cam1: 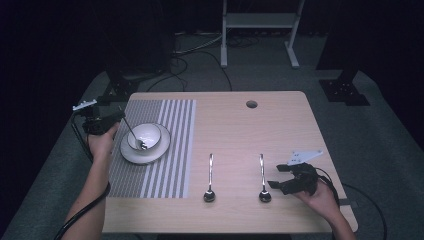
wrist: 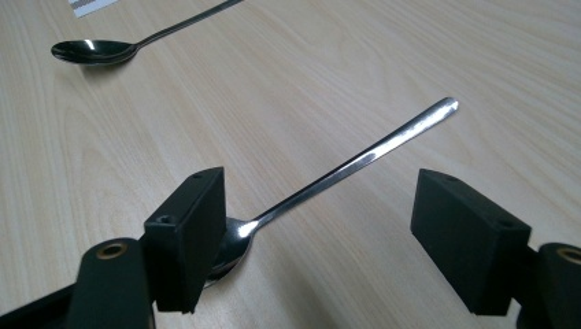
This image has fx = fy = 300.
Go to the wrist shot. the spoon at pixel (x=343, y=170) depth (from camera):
15.6 cm
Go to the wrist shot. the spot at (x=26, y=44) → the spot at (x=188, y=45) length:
13.9 cm
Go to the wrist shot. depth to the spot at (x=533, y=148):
15.2 cm
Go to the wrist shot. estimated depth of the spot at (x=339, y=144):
16.4 cm
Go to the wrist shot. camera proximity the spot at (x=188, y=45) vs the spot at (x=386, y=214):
the spot at (x=386, y=214)
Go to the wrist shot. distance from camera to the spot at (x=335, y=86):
18.6 cm
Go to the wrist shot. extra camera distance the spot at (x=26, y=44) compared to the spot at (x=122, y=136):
5.7 cm
